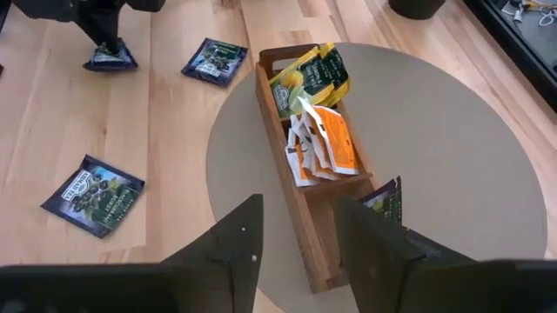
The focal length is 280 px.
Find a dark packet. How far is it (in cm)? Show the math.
Pixel: (93, 199)
Opposite edges: (77, 225), (109, 165)
Apparent size = sqrt((109 - 77)^2 + (225 - 165)^2) = 68 px
True size ≈ 6.4 cm
Distance from the camera = focal length * true size / apparent size = 280 * 6.4 / 68 = 26.4 cm
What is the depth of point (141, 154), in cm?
30.9
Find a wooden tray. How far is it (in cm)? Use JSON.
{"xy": [325, 276], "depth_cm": 21.2}
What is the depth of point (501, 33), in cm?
43.3
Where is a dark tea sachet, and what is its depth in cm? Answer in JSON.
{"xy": [384, 200], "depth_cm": 21.8}
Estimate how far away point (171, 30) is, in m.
0.406
